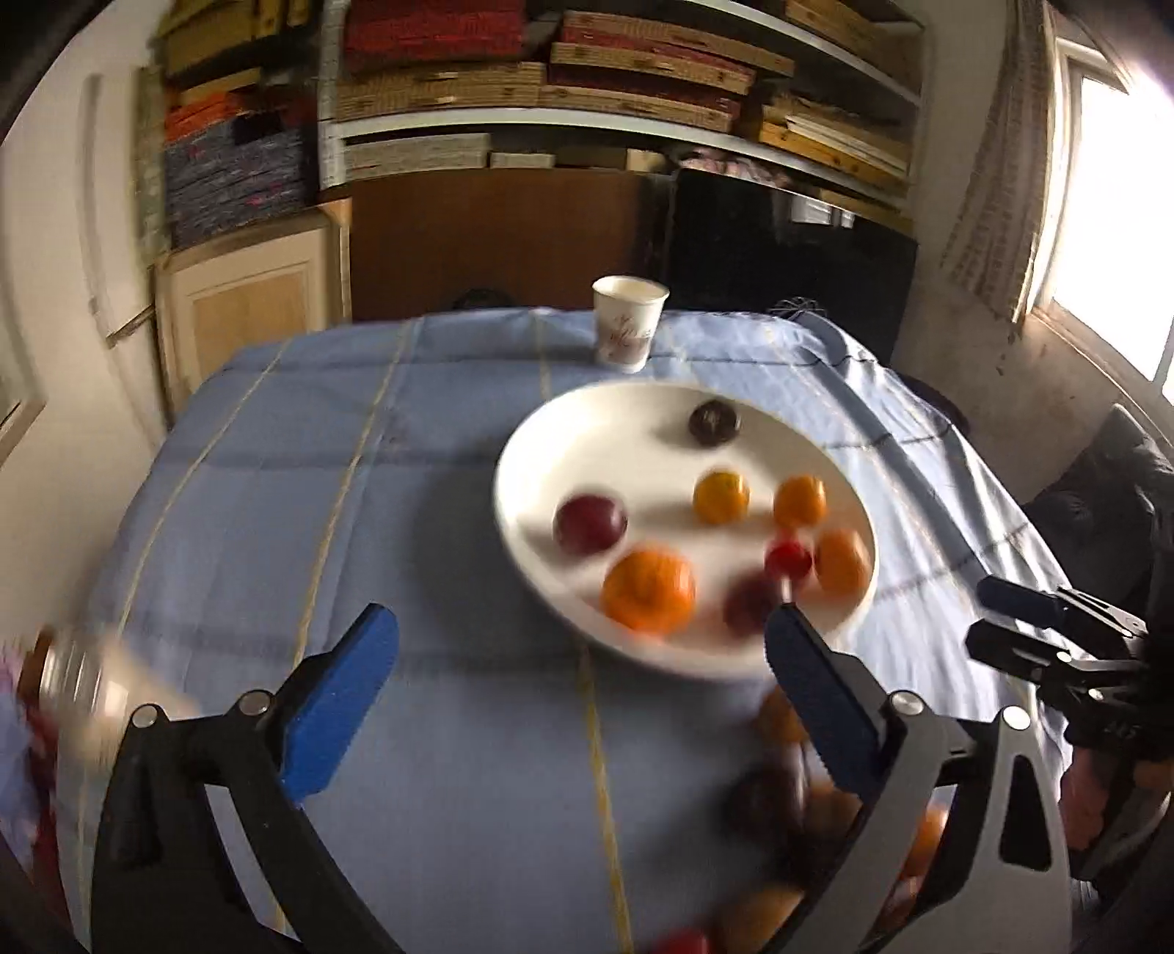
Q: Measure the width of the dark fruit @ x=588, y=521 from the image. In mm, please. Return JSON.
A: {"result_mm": 40}
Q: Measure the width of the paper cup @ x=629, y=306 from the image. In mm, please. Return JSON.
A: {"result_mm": 62}
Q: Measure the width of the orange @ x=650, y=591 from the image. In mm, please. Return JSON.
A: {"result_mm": 46}
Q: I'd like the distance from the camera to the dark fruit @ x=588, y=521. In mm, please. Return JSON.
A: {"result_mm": 244}
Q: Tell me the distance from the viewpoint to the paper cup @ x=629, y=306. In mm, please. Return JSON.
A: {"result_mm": 401}
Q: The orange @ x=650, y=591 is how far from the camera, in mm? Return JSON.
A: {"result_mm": 207}
